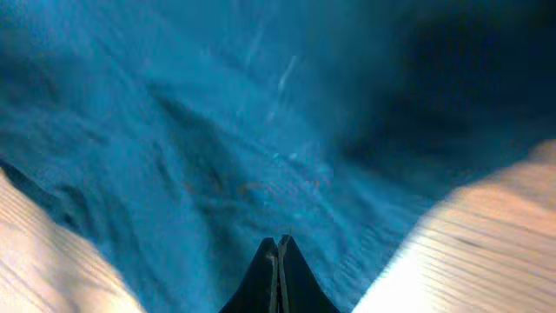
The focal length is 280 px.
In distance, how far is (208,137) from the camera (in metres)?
0.183

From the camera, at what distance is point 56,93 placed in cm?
23.5

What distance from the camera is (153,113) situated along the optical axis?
0.198m

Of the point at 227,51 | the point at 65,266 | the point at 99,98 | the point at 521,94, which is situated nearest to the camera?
the point at 521,94

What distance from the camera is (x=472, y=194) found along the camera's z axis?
0.433ft

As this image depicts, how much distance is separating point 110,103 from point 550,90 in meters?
0.257

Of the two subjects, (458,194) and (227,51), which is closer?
(458,194)

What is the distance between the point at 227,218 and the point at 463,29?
0.165 metres

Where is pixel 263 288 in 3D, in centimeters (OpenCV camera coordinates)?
(-0.3, 2.9, 6.2)

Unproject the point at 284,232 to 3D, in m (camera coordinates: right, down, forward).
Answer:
(0.006, 0.048, 0.174)

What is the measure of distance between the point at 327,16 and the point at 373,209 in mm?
103

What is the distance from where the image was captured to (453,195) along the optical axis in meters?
0.135

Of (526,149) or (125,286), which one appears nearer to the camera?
(526,149)

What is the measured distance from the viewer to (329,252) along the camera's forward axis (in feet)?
0.542

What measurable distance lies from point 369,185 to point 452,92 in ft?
0.192

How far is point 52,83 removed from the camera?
23.4cm

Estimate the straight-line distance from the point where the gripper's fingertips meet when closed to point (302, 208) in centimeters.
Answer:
7.4

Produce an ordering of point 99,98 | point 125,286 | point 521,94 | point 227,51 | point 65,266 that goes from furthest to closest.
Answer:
point 65,266, point 125,286, point 99,98, point 227,51, point 521,94

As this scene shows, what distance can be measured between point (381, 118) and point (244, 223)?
0.349ft

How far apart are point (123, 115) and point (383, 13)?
185 millimetres

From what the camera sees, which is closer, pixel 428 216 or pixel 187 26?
pixel 428 216

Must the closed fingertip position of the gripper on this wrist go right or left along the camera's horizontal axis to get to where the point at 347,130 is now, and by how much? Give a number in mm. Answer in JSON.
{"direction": "right", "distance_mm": 38}

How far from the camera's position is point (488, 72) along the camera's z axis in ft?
0.399

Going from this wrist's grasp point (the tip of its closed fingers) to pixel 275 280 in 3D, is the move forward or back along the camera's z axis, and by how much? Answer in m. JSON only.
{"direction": "back", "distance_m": 0.023}

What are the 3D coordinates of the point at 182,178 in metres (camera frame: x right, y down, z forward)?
(-0.065, 0.016, 0.198)

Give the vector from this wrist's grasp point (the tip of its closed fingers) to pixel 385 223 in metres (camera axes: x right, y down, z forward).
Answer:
(0.059, 0.002, 0.055)

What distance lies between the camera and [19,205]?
0.953 feet
